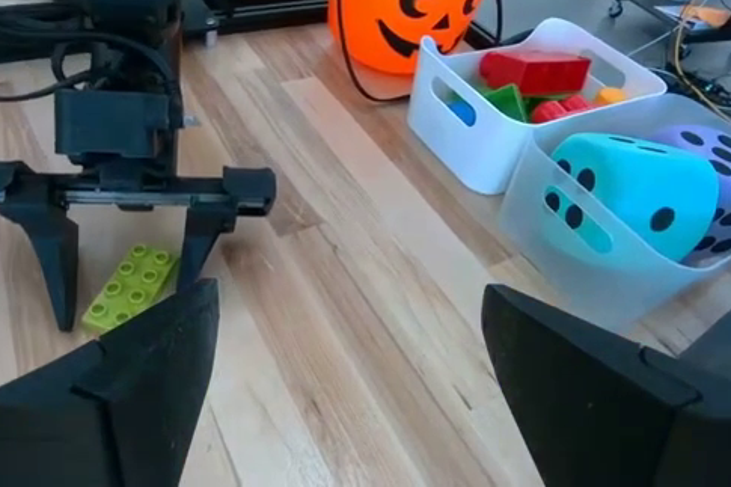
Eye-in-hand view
Determine the left-right offset of the teal die @ (x=648, y=180) from the fingertips. (in centimetres)
right: 20.6
How far left/right must the TCP travel to sit in line with the green brick @ (x=130, y=293) in centimetres?
left: 11.9
How far back from the lens is the white bin @ (x=478, y=148) in centimetres?
39.4
How far laterally do the gripper fingers have to travel to be aligned with the white bin @ (x=478, y=148) in centimetres?
right: 12.7
What's the approach-axis offset to the teal die @ (x=648, y=180) from the fingertips in centimetres?
20.2
